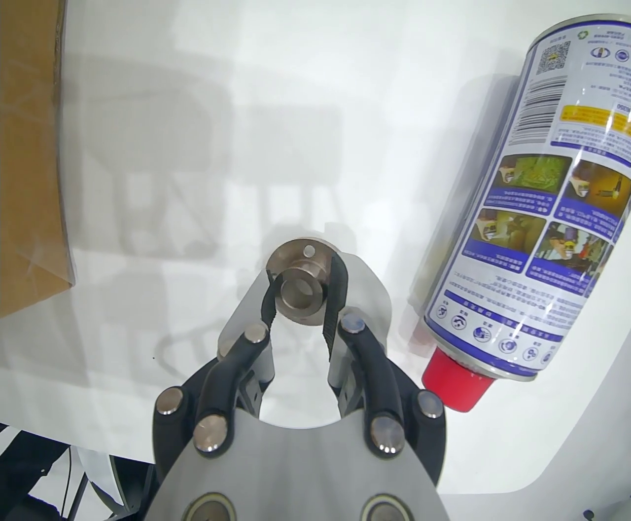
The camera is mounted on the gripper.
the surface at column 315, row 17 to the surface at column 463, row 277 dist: 0.17 m
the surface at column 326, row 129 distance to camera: 0.14 m
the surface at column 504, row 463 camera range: 0.21 m
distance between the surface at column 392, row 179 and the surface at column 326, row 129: 0.05 m
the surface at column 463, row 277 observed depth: 0.13 m
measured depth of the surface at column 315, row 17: 0.13 m
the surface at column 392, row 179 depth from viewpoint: 0.15 m
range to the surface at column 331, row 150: 0.15 m
